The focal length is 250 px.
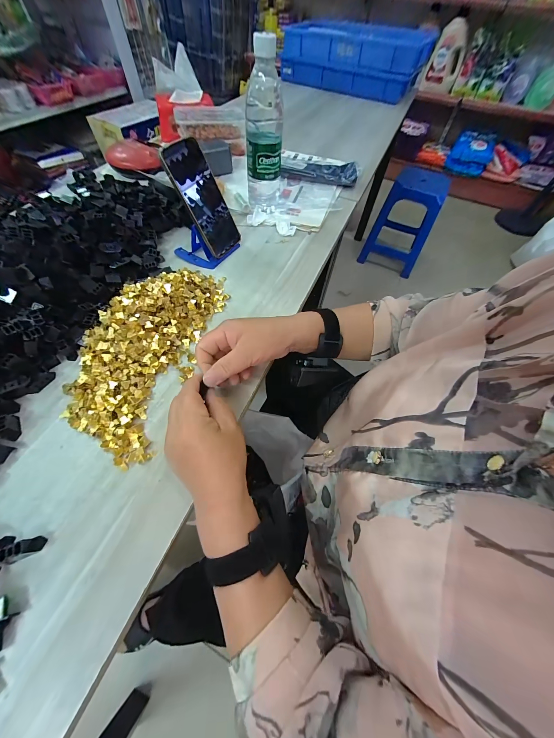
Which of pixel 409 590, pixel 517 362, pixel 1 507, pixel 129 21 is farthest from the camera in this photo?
pixel 129 21

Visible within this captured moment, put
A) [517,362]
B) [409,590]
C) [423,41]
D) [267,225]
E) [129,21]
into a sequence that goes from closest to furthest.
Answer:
[409,590] < [517,362] < [267,225] < [423,41] < [129,21]

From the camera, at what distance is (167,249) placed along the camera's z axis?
46.5 centimetres

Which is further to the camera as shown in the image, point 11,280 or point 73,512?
point 11,280

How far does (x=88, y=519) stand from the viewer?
0.793 feet

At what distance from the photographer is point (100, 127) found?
4.619 ft

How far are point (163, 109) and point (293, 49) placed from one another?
689 mm

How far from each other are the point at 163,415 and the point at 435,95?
2.392 meters

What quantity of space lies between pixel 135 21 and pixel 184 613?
9.097 feet

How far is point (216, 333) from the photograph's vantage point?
0.288m

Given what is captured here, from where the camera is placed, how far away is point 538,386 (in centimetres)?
16.8

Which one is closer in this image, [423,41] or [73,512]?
[73,512]

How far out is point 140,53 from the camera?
5.127ft

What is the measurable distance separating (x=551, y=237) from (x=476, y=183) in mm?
727

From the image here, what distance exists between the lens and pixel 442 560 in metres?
0.157

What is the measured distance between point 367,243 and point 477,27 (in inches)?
45.21

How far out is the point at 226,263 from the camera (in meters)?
0.442

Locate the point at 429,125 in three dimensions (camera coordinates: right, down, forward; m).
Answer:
(1.118, -1.781, 1.820)

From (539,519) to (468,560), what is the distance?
0.152ft

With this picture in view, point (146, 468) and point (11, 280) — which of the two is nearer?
point (146, 468)

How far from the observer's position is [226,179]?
1.947ft

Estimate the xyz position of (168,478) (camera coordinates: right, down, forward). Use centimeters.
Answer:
(-11.5, 11.6, 26.4)

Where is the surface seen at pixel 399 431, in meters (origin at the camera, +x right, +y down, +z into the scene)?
(0.112, 0.057, 0.228)
